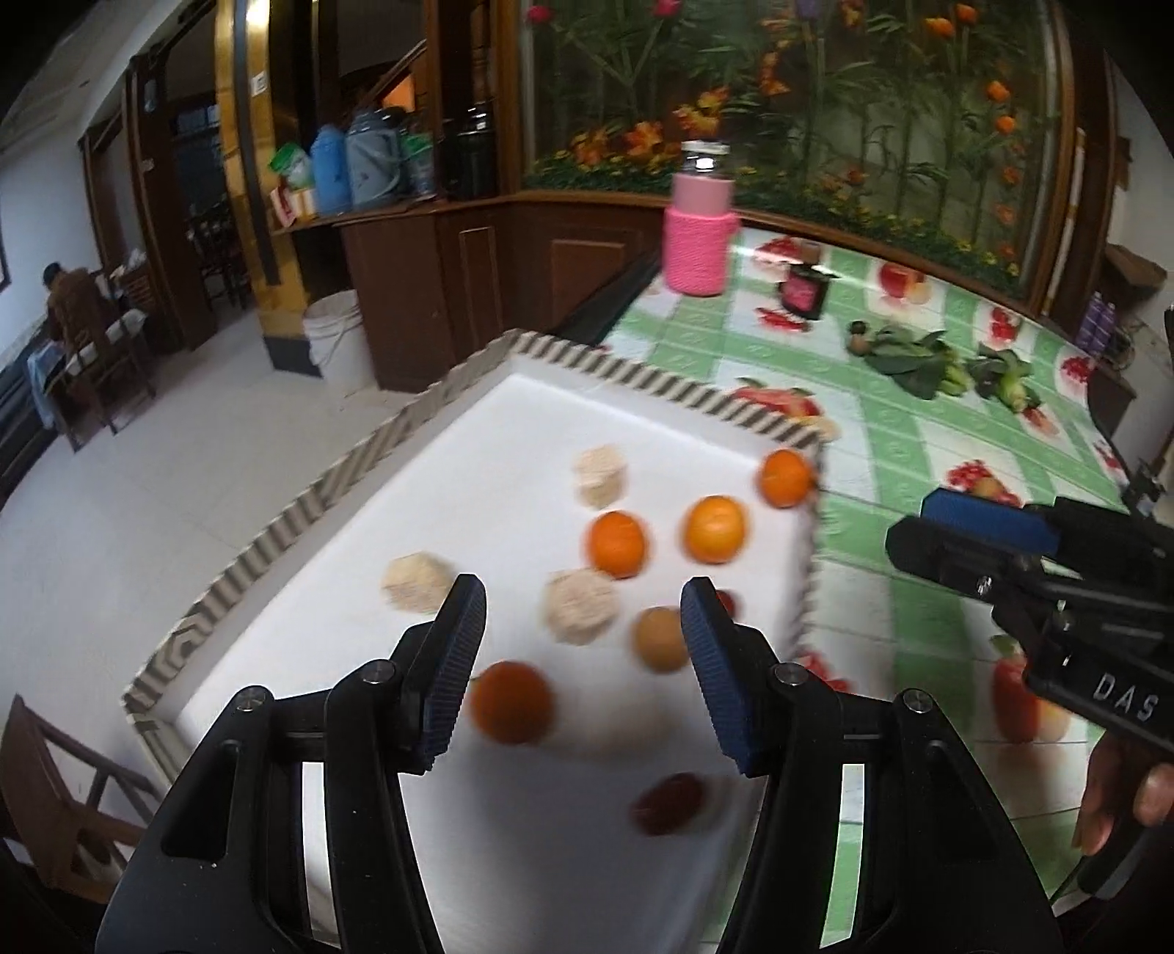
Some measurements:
please estimate depth for the oranges
In cm, please.
Answer:
20.0
Could you tell me the width of one of the oranges in cm?
Answer:
3.0
Give the depth of the tray relative to the camera. In cm, please.
Answer:
17.9
